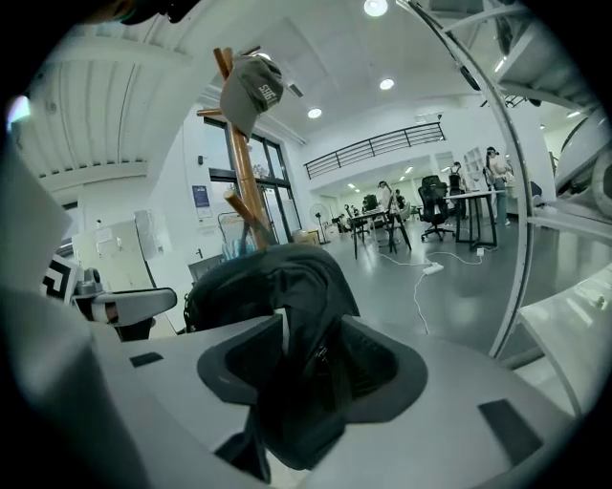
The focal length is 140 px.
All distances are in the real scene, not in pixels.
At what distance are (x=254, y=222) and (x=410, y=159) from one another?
5.920m

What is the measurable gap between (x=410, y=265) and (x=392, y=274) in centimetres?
32.2

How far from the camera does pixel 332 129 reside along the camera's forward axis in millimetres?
4779

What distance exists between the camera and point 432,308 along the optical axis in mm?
862

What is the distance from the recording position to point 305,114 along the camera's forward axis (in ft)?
13.099

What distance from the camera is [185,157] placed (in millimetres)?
2082

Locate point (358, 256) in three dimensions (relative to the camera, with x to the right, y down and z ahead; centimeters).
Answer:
(98.7, 22.4, 275.5)

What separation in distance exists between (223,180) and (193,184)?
0.880 meters

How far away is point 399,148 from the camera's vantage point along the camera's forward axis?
3.996 metres

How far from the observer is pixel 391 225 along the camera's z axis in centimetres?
220.9

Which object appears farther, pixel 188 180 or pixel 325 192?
pixel 325 192

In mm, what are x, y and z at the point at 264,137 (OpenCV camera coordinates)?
(-1508, -3755, 4230)

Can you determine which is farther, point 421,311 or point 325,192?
point 325,192

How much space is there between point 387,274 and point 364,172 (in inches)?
177.48

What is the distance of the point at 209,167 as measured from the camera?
2.662 meters

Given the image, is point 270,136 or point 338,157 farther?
point 338,157

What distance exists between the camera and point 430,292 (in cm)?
103.9
